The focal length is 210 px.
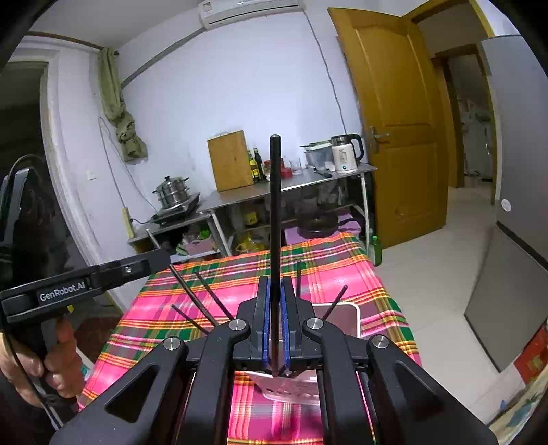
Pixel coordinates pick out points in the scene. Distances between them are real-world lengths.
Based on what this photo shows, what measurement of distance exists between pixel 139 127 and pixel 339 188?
179.2cm

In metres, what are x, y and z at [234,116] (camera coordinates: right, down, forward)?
(-0.292, -0.892, 1.469)

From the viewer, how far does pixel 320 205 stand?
1.606 metres

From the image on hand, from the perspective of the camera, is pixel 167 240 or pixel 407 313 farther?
pixel 167 240

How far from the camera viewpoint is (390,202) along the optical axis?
4.584 feet

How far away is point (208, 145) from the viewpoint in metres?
1.543

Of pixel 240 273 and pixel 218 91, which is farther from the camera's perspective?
pixel 218 91

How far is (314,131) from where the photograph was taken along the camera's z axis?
1.519m

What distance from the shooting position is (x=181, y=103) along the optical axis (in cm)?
139.5

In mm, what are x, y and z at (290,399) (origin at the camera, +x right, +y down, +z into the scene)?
(29, 260, 245)

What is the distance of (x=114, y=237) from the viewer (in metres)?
1.200

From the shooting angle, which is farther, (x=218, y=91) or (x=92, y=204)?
(x=218, y=91)

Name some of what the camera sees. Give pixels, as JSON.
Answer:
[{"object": "long black chopstick", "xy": [275, 205]}]

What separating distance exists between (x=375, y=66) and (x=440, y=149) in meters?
0.859

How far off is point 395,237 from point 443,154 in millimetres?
852

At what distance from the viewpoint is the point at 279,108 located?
1446mm

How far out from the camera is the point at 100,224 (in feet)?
3.565

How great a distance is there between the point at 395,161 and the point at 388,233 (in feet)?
1.879
